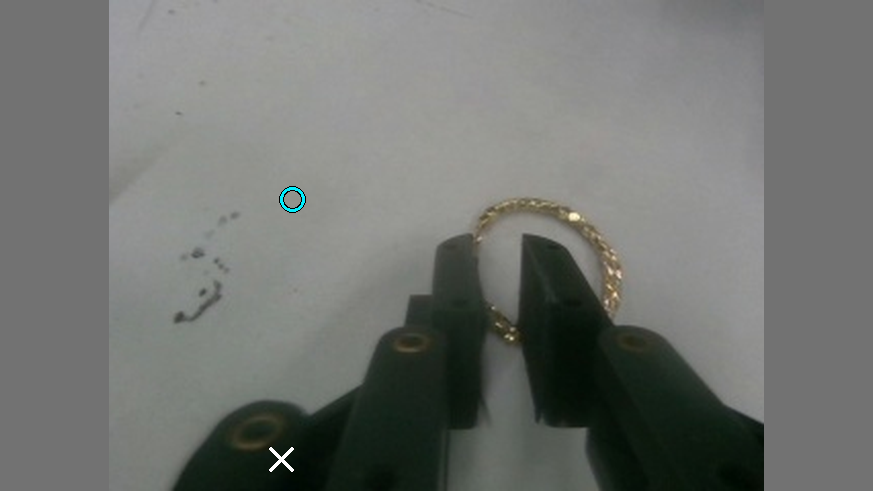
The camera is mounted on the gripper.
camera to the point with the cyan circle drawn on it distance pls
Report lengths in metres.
0.121
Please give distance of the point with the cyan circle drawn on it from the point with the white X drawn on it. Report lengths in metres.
0.082
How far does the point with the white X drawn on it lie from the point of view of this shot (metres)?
0.051
